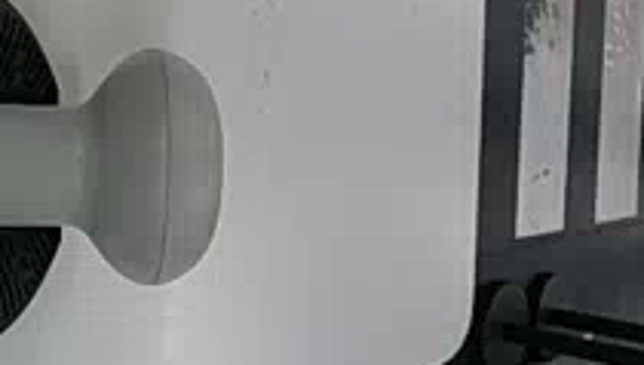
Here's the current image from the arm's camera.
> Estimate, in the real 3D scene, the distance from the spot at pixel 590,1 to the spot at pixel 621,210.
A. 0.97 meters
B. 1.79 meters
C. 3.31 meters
A
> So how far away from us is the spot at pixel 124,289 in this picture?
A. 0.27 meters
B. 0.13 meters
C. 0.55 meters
A
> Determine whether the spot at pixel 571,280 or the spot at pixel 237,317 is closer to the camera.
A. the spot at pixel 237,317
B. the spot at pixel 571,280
A
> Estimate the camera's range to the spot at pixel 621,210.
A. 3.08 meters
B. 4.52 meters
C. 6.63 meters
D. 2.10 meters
A
